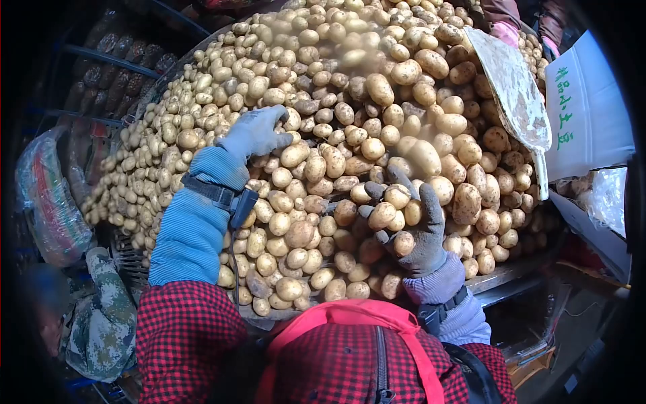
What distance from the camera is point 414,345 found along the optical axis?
0.16m

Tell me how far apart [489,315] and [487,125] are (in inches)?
25.94

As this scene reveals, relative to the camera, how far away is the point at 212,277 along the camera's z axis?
0.841 feet

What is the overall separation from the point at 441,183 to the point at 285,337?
307 mm

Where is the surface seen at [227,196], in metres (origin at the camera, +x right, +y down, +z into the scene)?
(-0.144, -0.014, 0.275)

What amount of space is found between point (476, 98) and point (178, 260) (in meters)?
0.58

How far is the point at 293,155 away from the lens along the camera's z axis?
0.38 metres

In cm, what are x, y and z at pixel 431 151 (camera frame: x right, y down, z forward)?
(17.1, -8.9, 30.1)

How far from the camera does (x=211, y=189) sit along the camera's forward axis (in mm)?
258

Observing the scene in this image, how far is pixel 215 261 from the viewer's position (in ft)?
0.85

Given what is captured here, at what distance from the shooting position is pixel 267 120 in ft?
1.04

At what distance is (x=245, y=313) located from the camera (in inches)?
17.16

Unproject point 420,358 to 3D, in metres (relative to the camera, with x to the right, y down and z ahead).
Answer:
(0.087, 0.141, 0.138)

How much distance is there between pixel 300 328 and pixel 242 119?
33.0 centimetres

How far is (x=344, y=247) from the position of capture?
408 mm

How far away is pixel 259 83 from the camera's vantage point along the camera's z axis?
1.253 feet

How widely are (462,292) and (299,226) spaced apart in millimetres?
323

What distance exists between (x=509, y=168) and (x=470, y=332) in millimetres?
324
